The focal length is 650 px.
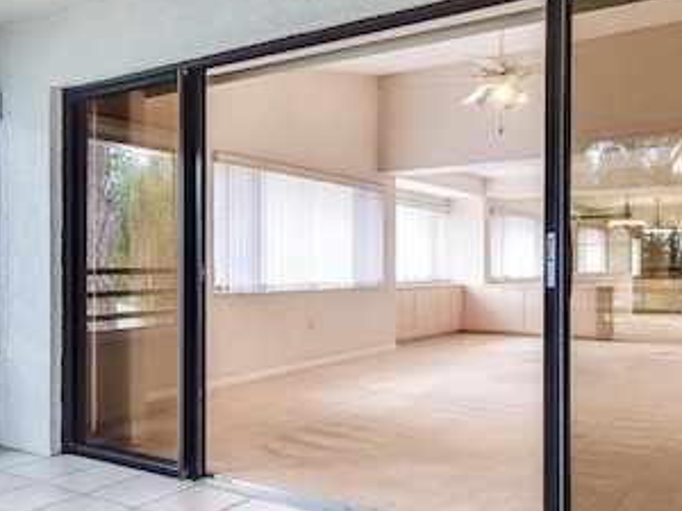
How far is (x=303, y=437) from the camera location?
422 centimetres

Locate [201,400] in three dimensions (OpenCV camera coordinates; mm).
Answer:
(-725, 764, 3557)

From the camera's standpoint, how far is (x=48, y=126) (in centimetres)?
397

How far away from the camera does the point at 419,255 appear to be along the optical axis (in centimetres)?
968

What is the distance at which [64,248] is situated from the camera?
398 centimetres

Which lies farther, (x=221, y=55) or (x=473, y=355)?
(x=473, y=355)

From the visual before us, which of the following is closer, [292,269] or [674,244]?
[674,244]

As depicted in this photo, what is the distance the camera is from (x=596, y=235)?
93.9 inches

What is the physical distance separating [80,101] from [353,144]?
3.95 meters

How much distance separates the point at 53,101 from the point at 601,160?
3159 millimetres

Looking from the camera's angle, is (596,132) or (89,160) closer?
(596,132)

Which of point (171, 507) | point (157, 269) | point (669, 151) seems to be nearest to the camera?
point (669, 151)

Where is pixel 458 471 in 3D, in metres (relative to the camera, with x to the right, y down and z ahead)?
(0.63, 1.15, 3.47)

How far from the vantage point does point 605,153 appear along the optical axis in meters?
2.34

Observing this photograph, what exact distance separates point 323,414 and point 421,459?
1.29 m

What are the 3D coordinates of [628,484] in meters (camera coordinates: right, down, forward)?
(1.07, 0.85, 2.36)

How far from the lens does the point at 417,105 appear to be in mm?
7655

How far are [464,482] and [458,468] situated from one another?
0.21 meters

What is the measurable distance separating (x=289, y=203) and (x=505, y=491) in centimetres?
411

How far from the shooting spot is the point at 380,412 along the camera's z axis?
4.87m

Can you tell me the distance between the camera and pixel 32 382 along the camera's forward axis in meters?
4.07

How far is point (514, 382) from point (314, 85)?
12.1ft

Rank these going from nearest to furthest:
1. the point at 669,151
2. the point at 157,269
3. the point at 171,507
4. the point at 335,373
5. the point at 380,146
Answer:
the point at 669,151 → the point at 171,507 → the point at 157,269 → the point at 335,373 → the point at 380,146
